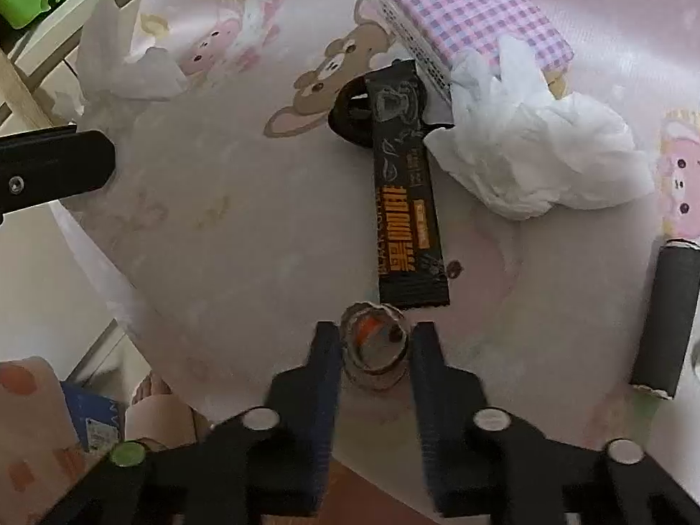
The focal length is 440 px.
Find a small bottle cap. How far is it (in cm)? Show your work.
Position in the image: (372, 342)
Endpoints: (372, 391), (374, 304)
Span in pixels = sqrt((374 - 372)^2 + (391 - 304)^2) = 87 px
True span ≈ 2.7 cm
Depth = focal length * true span / span in pixels = 440 * 2.7 / 87 = 13.7 cm
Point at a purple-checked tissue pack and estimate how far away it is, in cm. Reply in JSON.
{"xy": [469, 4], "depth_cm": 15.0}
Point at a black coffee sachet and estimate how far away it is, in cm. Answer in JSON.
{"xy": [408, 227], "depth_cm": 14.3}
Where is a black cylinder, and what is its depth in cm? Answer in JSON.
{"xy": [670, 313], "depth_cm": 10.9}
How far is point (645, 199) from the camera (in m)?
0.14
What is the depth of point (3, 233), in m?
0.39
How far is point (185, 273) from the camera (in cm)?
16.3
